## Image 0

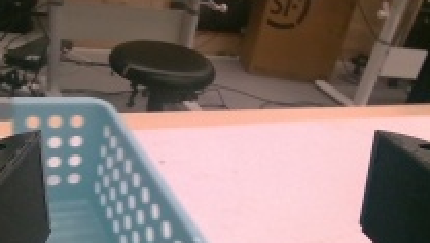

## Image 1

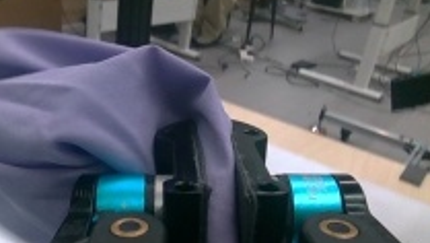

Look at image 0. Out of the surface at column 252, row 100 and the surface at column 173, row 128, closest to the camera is the surface at column 173, row 128.
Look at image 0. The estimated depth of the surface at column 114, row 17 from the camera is 186 centimetres.
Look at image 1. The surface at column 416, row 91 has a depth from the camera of 35 centimetres.
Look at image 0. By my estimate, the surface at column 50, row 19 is 170 centimetres from the camera.
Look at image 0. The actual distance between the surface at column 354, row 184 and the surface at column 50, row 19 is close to 154 centimetres.
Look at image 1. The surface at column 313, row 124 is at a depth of 217 centimetres.
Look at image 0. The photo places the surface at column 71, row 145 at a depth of 31 centimetres.
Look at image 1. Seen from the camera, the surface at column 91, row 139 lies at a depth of 9 centimetres.
